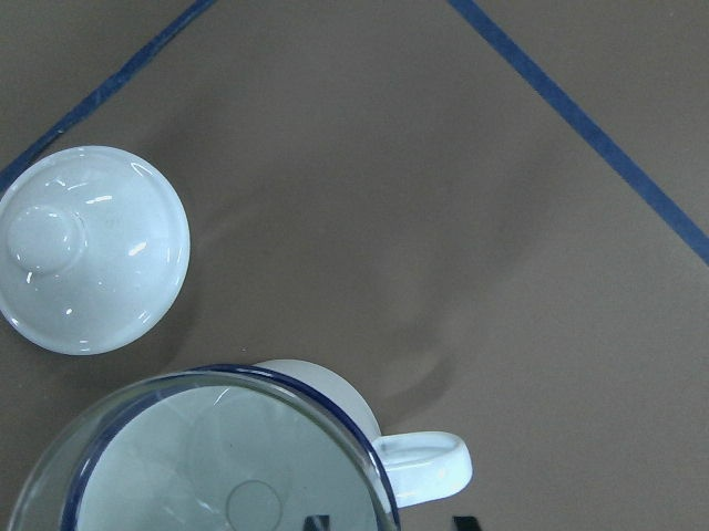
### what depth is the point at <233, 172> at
27.3 centimetres.

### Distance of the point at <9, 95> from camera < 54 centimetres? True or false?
True.

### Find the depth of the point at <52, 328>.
25.1 centimetres.

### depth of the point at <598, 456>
24.5 centimetres.

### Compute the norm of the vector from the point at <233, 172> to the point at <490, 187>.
13.4 centimetres.

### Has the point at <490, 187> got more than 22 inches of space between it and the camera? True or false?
False.

